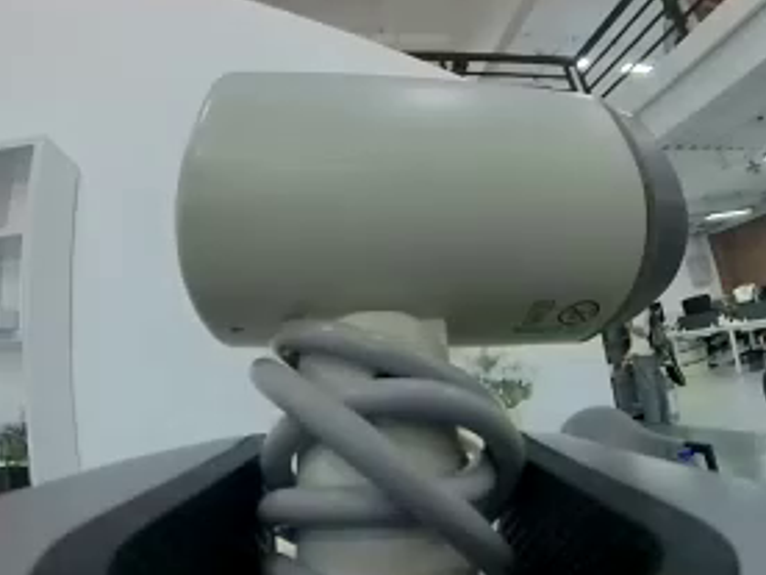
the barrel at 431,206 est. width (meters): 0.062
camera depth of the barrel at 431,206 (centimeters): 9.9
